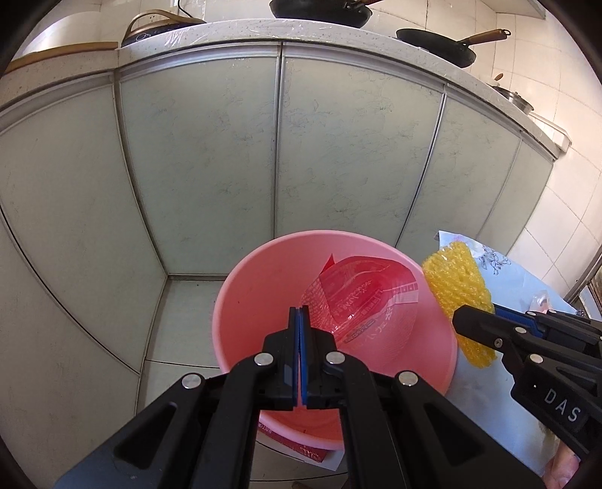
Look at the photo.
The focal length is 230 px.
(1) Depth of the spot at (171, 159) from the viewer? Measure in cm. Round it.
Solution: ~46 cm
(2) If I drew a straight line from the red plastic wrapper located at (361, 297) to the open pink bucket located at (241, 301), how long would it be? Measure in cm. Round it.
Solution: ~13 cm
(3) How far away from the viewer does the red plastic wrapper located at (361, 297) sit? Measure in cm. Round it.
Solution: ~13 cm
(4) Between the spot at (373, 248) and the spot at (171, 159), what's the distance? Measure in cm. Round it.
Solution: ~49 cm
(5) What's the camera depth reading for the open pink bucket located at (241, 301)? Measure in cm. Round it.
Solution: ~22 cm
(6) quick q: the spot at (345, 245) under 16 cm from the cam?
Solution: nope
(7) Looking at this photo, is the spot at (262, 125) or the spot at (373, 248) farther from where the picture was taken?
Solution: the spot at (262, 125)
